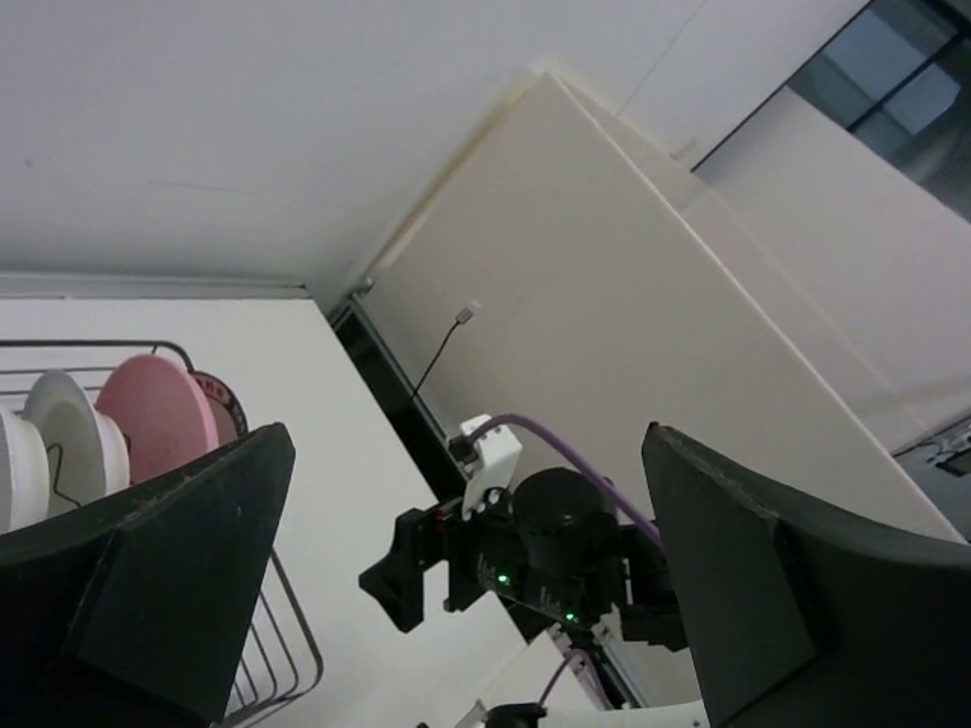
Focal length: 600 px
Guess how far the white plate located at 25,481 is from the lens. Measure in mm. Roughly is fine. Maybe 450 mm.
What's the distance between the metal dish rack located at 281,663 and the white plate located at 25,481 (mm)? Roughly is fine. Estimated: 329 mm.
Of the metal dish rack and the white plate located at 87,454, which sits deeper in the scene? The metal dish rack is the farther one.
